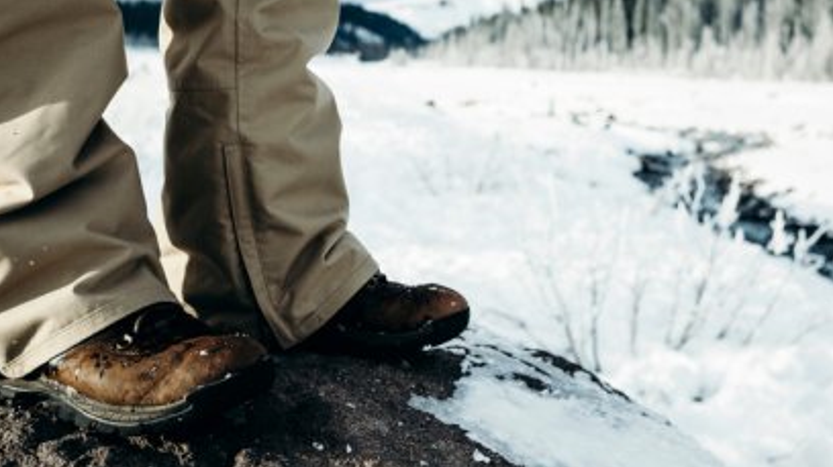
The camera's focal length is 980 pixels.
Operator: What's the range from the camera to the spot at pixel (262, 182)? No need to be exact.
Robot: Roughly 41 inches.
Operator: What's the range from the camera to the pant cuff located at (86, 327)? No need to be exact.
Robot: Roughly 34 inches.
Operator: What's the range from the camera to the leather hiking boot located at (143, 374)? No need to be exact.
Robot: Roughly 33 inches.
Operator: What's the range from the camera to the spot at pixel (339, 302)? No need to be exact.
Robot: Roughly 44 inches.
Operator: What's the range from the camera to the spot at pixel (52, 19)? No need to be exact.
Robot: Roughly 35 inches.
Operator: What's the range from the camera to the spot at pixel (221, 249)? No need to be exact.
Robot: Roughly 42 inches.
